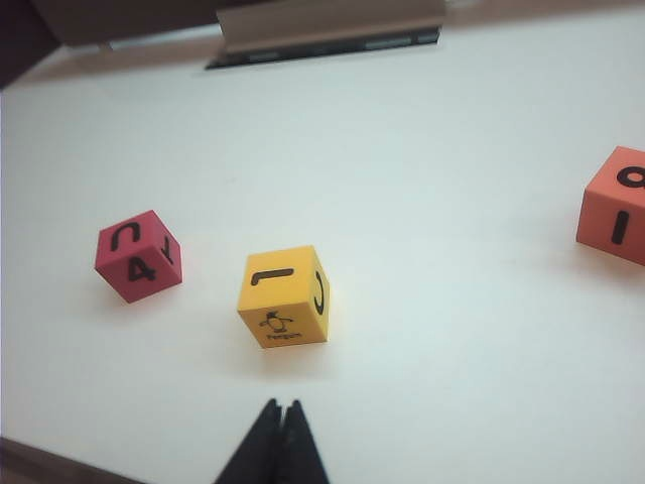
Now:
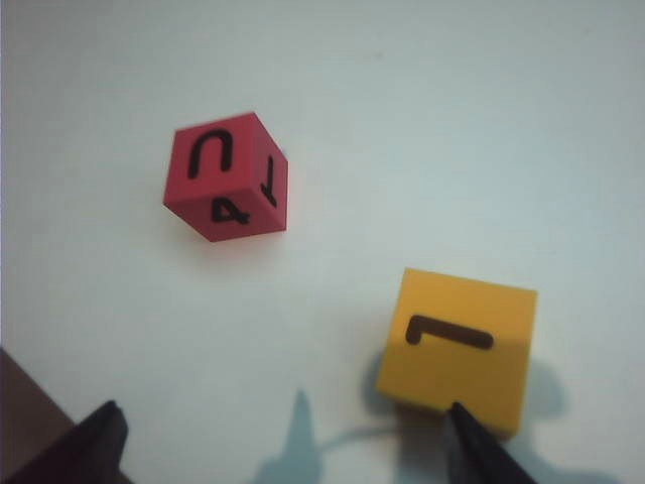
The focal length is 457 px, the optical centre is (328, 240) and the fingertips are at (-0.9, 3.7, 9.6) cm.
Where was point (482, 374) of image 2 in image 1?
[289, 285]
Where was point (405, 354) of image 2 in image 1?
[251, 290]
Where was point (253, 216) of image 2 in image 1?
[157, 271]
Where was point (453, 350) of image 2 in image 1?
[274, 281]
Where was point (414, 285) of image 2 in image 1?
[253, 261]
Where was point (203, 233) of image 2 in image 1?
[123, 295]
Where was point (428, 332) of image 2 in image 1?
[262, 278]
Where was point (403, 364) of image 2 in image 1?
[250, 295]
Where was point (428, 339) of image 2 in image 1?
[262, 280]
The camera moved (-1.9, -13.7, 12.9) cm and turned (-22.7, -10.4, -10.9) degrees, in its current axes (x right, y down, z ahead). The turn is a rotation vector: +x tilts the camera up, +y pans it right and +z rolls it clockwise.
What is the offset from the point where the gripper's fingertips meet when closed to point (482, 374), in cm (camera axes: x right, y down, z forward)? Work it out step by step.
Same point in image 1: (289, 285)
Lens distortion: small
Without the rotation = (289, 285) rotated by (22.7, 10.4, 10.9) degrees = (383, 100)
Shift in y = 100 - 374 = -274 px
Pixels from centre = 100 - 240 = -140 px
Depth = (focal length · move down - pixels from centre · move ahead) / shift = (457 · (-13.7) - (-140) · 12.9) / (-274) = (-6260.9 - (-1806)) / (-274) = -4454.9 / (-274) = 16.3 cm
Right of the camera = (x - centre x) · depth / focal length = (482 - 328) · 16.3 / 457 = 5.5 cm
Down from the camera = (y - centre y) · depth / focal length = (374 - 240) · 16.3 / 457 = 4.8 cm
Offset = (right, down, depth) - fingertips = (5.5, 4.8, 16.3) - (-0.9, 3.7, 9.6) = (6.4, 1.1, 6.7) cm
Would closing now pinch that exact spot? no
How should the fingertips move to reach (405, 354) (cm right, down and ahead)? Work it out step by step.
Same point in image 1: (251, 290)
Lens distortion: small
Without the rotation = (251, 290) rotated by (22.7, 10.4, 10.9) degrees = (343, 98)
Shift in y = 98 - 354 = -256 px
Pixels from centre = 98 - 240 = -142 px
Depth = (focal length · move down - pixels from centre · move ahead) / shift = (457 · (-13.7) - (-142) · 12.9) / (-256) = (-6260.9 - (-1831.8)) / (-256) = -4429.1 / (-256) = 17.3 cm
Right of the camera = (x - centre x) · depth / focal length = (405 - 328) · 17.3 / 457 = 2.9 cm
Down from the camera = (y - centre y) · depth / focal length = (354 - 240) · 17.3 / 457 = 4.3 cm
Offset = (right, down, depth) - fingertips = (2.9, 4.3, 17.3) - (-0.9, 3.7, 9.6) = (3.8, 0.6, 7.7) cm
Would closing now pinch that exact spot? no
